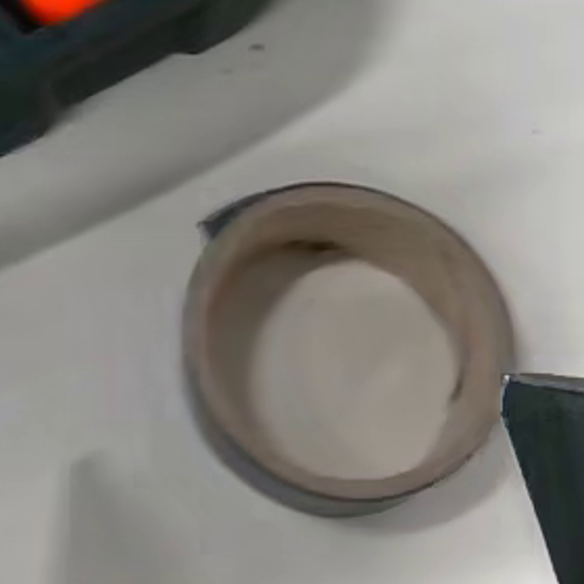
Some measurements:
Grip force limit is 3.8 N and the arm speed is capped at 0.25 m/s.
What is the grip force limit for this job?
3.8 N
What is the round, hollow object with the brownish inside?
It looks like a roll of tape with a cardboard core.
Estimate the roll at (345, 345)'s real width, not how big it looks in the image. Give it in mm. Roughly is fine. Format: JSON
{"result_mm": 56}
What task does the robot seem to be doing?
Picking up or placing a tape roll
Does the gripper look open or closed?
It looks open
